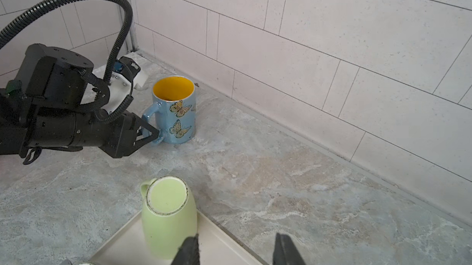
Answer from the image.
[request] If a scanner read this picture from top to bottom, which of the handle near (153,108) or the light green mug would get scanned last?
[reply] The light green mug.
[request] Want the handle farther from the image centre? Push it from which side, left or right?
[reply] Right.
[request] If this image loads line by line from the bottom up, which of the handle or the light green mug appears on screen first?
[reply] The light green mug.
